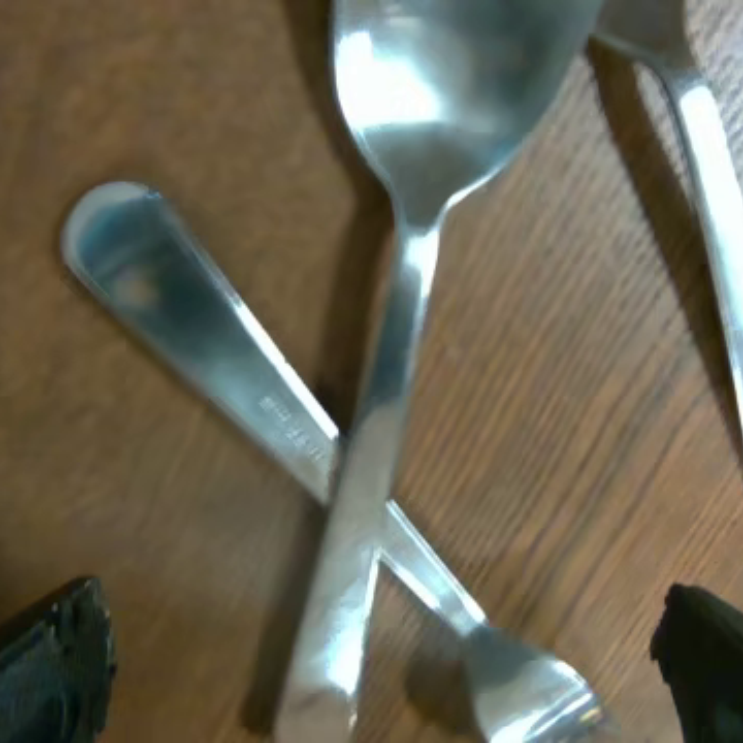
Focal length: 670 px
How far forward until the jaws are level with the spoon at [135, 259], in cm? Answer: 4.2 cm
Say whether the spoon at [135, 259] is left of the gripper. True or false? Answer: true
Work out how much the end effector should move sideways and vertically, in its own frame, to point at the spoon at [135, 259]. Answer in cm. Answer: left by 4.3 cm and up by 4.0 cm
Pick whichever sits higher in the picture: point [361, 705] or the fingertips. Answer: the fingertips
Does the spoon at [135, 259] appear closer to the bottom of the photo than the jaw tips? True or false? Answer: false
